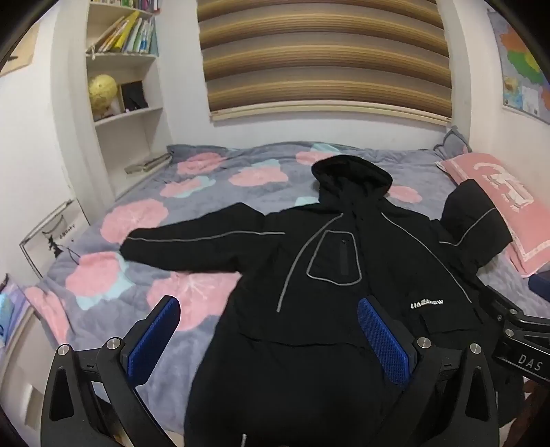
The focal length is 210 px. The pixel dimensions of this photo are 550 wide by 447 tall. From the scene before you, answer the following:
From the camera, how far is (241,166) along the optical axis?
3.143 feet

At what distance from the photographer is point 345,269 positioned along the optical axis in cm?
39.4

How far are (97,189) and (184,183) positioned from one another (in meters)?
0.41

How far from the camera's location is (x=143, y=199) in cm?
77.8

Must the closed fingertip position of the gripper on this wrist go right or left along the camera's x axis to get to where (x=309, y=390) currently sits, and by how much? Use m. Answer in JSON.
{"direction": "right", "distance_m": 0.049}

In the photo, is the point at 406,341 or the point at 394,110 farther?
the point at 394,110

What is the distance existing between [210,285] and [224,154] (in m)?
0.91

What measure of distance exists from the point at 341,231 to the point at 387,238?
0.384 ft

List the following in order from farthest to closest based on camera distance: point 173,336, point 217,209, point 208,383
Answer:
1. point 217,209
2. point 173,336
3. point 208,383

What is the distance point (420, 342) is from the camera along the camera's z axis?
6.1cm

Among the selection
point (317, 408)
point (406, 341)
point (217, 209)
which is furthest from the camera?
point (217, 209)

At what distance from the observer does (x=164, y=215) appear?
0.66 meters

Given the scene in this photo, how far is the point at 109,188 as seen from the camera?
0.72m

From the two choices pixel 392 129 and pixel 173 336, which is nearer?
pixel 173 336

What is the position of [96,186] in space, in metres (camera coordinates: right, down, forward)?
(-0.726, -0.203, 0.653)

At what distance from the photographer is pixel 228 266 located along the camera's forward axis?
16.08 inches

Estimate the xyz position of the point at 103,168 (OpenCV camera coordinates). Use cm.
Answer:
(-71.0, -28.5, 66.8)

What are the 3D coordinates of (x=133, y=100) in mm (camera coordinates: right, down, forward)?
(-778, -766, 838)

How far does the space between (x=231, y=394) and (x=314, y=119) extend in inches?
44.55

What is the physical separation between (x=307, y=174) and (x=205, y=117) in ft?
2.29

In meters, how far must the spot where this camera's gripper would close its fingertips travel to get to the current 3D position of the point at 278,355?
0.18

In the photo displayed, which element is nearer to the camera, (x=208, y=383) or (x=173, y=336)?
(x=208, y=383)

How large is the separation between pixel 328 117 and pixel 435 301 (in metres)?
0.98

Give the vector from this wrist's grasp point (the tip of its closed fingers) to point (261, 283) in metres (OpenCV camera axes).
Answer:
(-0.016, 0.050, 0.237)

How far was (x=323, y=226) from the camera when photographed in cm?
51.3

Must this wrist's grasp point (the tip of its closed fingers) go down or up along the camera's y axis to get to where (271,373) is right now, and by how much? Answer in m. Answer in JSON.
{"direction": "down", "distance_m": 0.144}

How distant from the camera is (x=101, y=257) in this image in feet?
1.58
